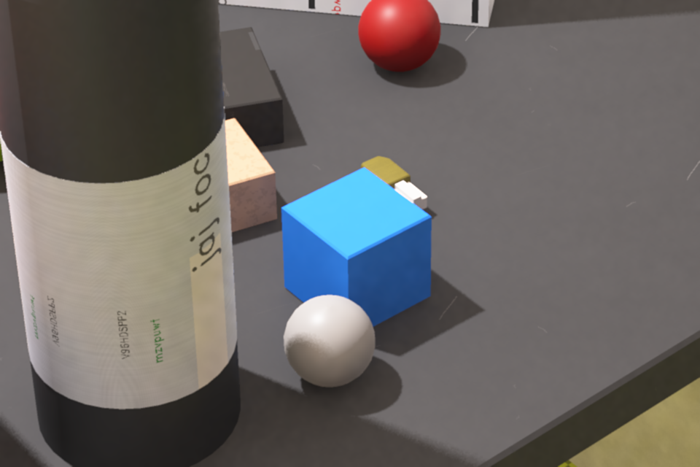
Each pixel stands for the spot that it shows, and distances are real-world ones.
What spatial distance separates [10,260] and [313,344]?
17.7 centimetres

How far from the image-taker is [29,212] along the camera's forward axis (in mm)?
881

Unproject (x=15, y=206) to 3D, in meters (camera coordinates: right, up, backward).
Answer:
(-0.131, 0.011, -0.890)

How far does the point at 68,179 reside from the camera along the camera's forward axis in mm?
857

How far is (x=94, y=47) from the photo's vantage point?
0.818 m

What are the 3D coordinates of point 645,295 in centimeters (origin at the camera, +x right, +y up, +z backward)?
(13.6, -2.8, -104.2)

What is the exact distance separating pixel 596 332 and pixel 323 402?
0.130 metres

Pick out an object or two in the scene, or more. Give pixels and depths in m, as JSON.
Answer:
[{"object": "cube", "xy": [358, 246], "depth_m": 0.996}]

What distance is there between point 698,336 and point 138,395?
263 millimetres

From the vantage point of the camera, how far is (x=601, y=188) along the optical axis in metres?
1.106

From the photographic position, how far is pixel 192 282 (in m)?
0.901

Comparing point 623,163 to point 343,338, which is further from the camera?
point 623,163

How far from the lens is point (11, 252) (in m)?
1.072

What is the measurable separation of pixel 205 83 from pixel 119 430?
16.3 centimetres

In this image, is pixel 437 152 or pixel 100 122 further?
pixel 437 152

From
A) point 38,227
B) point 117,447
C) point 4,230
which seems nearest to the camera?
point 38,227

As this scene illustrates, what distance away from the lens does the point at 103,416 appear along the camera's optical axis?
0.931m

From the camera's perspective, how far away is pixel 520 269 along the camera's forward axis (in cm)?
105.8
